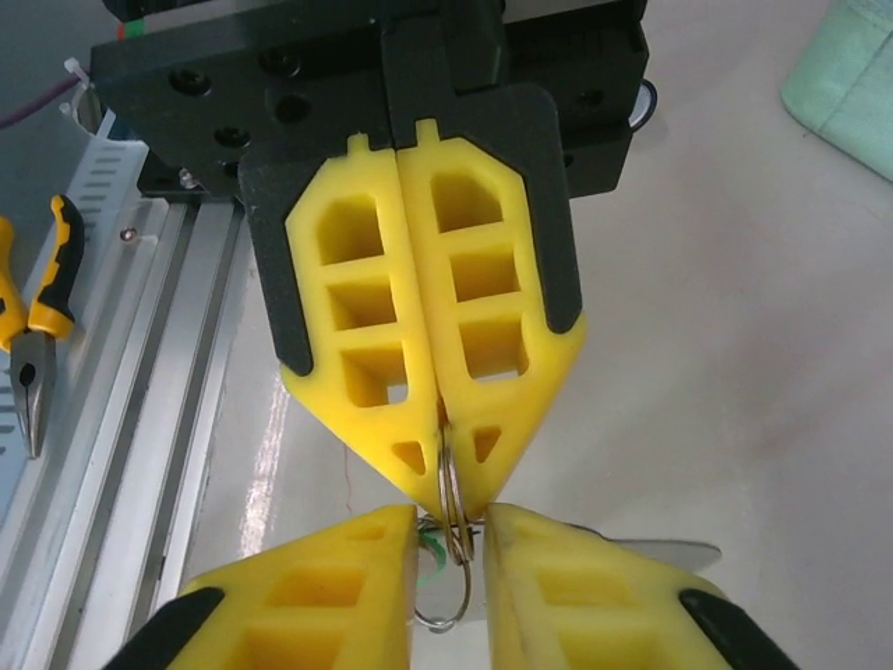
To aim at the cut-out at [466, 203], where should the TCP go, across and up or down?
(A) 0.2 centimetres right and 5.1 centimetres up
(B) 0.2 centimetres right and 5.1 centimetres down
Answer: (A)
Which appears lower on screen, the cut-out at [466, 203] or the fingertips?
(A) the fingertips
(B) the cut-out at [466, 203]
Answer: (A)
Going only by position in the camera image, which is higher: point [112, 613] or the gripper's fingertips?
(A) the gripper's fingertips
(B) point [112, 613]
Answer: (A)
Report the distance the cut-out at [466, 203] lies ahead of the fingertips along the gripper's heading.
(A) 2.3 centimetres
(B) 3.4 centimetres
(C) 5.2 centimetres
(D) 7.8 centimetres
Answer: (A)
